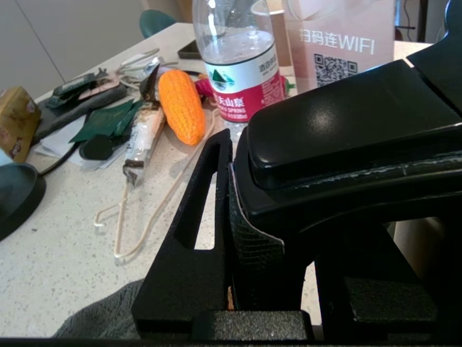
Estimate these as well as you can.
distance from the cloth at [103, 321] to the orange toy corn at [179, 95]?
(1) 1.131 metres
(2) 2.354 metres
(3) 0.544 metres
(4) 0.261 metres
(4) 0.261 metres
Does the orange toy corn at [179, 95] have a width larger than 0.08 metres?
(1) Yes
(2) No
(2) No
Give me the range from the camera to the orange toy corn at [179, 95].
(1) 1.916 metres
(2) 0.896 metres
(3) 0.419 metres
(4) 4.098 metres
(3) 0.419 metres
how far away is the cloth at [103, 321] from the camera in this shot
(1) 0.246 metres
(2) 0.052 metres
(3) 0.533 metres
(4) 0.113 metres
(1) 0.246 metres
